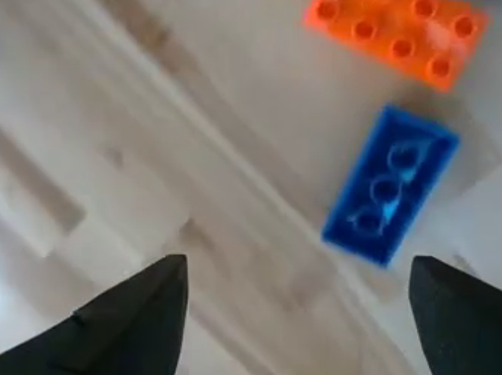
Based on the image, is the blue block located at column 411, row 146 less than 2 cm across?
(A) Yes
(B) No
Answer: (B) No
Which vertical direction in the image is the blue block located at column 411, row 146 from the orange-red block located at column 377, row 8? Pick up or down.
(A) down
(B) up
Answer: (A) down
